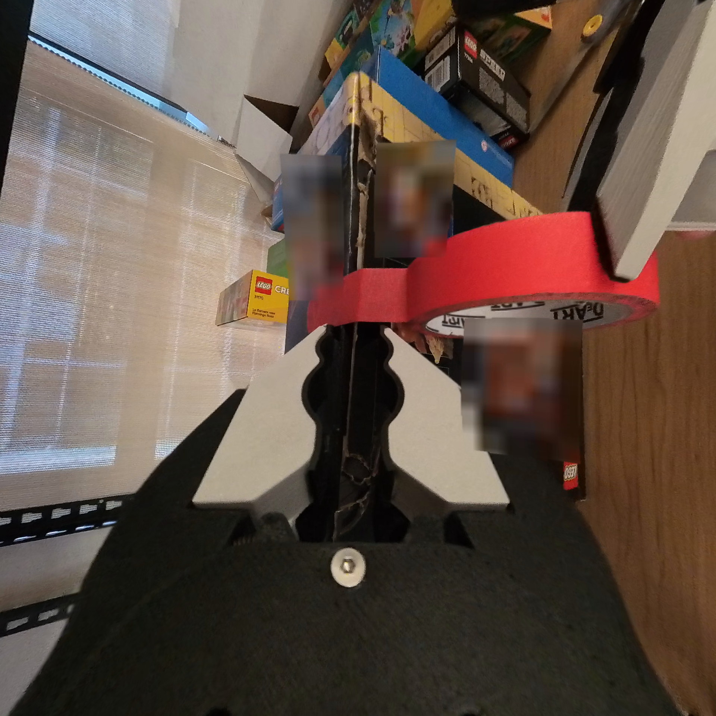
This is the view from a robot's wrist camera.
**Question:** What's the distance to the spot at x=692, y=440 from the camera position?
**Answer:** ~23.7 centimetres.

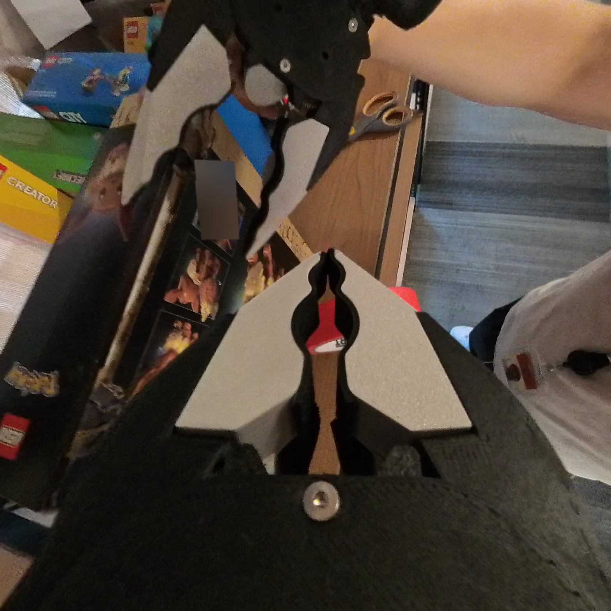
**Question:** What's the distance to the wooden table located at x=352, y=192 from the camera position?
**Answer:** ~48.5 centimetres.

